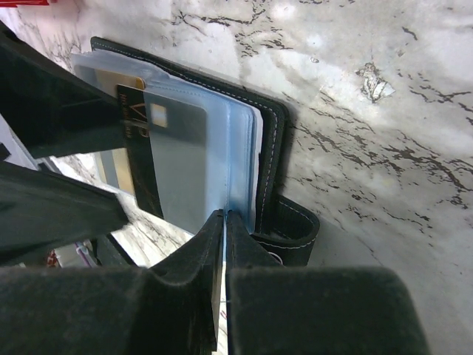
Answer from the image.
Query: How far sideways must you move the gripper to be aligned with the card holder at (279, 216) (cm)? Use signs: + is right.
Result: 2.4
